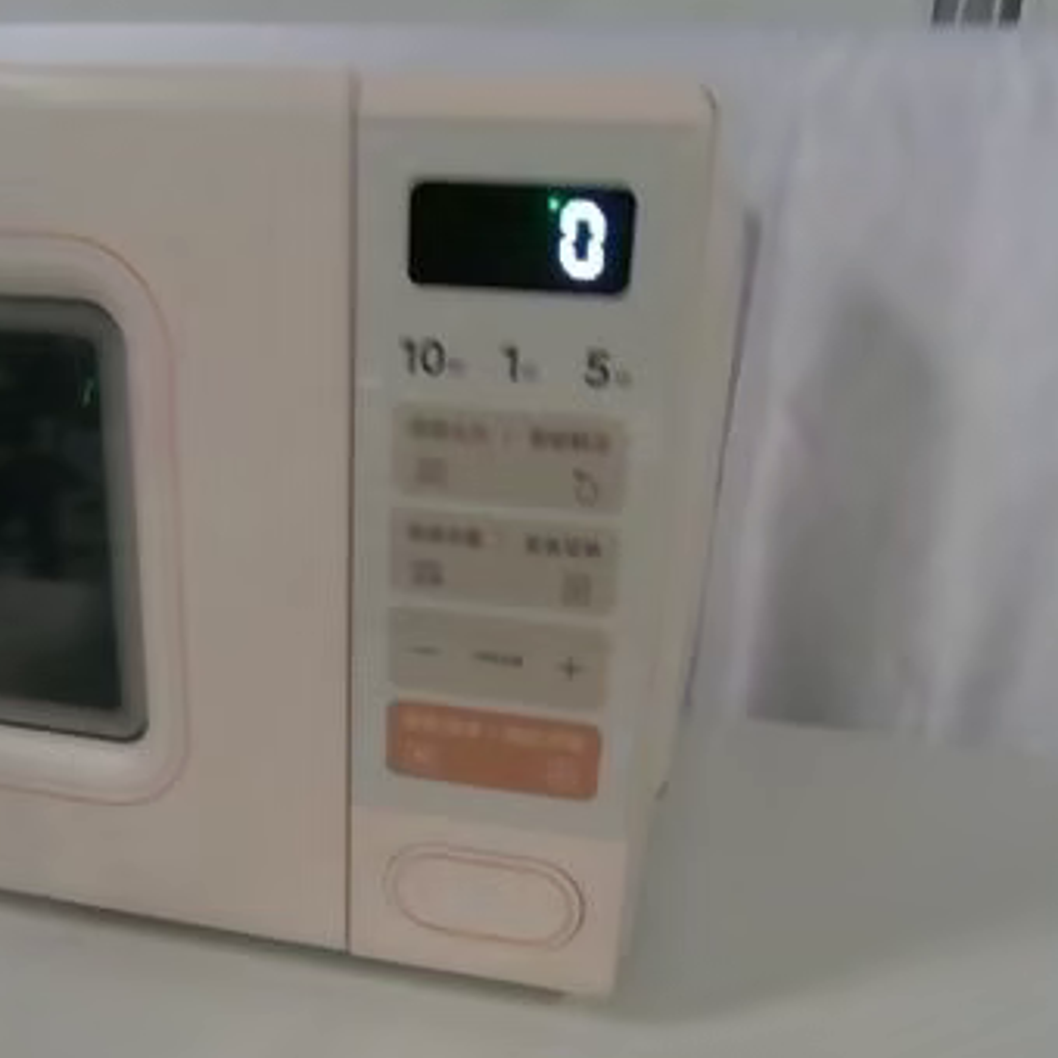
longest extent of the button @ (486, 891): 0.057 metres
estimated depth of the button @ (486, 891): 0.343 metres
